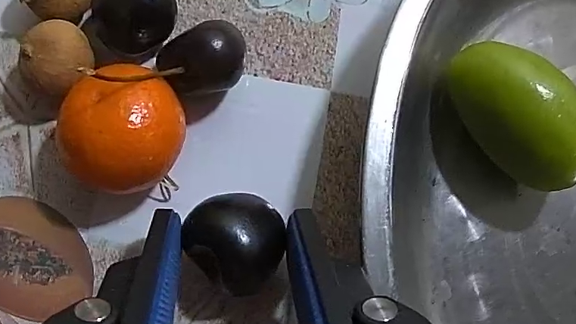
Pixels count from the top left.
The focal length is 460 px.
To blur out the part of the steel bowl @ column 390, row 68 for privacy, which half of the image should I blur, right or left? Answer: right
Suppose a toy car drives from the steel bowl @ column 390, row 68 straight to the photo's left side. Does it have to cross the middle of the photo? Answer: yes
